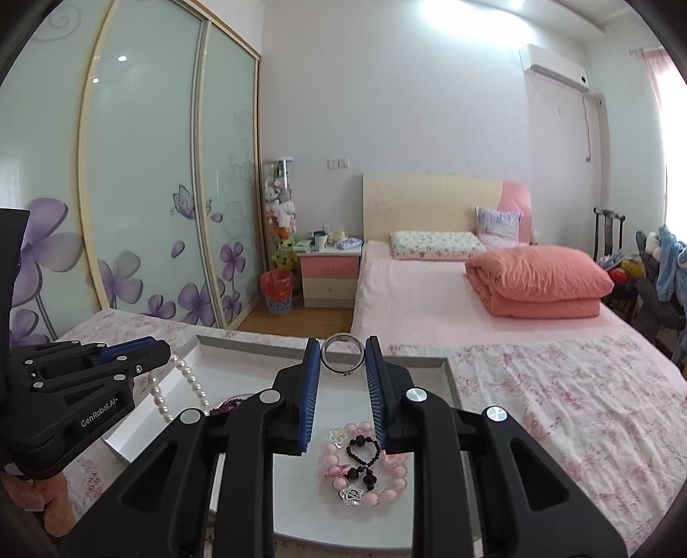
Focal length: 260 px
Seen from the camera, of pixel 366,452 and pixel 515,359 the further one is pixel 515,359.
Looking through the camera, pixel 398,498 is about 149 mm away.
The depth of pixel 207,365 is 308 mm.
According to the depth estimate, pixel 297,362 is 300 mm from the camera.
